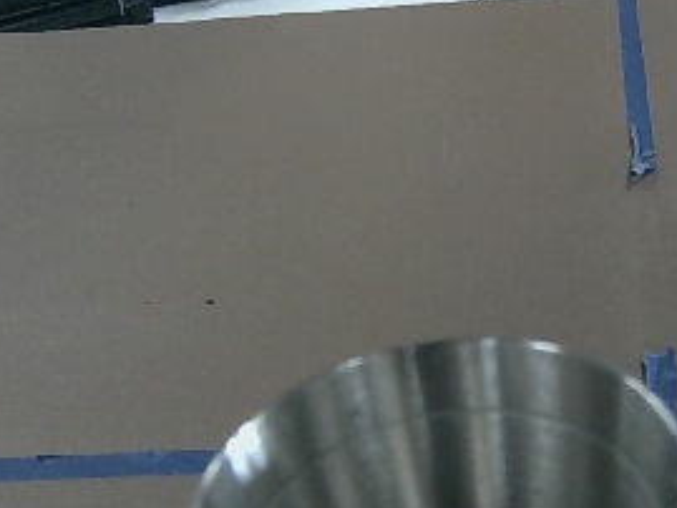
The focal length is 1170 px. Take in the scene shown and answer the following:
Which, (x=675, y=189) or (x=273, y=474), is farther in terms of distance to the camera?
(x=675, y=189)

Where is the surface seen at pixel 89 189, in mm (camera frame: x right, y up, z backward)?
(-100, 26, -496)

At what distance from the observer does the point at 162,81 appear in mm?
606

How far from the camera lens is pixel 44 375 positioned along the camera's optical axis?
1.230 ft

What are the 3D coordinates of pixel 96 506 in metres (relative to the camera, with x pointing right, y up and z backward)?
(-0.060, -0.064, -0.313)

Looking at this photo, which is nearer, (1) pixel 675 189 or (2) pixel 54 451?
(2) pixel 54 451

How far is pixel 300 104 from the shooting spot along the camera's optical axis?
548 millimetres

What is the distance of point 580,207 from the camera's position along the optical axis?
0.412 meters

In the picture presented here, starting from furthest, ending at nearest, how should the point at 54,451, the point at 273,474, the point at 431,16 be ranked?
the point at 431,16, the point at 54,451, the point at 273,474

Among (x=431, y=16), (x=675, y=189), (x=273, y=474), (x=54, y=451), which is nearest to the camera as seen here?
(x=273, y=474)

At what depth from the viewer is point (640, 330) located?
0.337 metres

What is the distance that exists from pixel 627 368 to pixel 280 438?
20.2 cm

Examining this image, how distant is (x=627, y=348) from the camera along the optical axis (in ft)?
1.084

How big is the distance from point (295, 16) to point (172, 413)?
37.3 cm

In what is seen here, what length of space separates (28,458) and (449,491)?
0.215m

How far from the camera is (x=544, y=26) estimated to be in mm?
596

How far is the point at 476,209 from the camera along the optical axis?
423mm

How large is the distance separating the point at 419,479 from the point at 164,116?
42.9cm

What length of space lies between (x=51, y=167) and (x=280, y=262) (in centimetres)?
15.6

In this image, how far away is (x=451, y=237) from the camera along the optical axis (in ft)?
1.342

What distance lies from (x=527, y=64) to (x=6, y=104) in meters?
0.259

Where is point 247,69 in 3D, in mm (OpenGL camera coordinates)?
(-45, 94, -602)
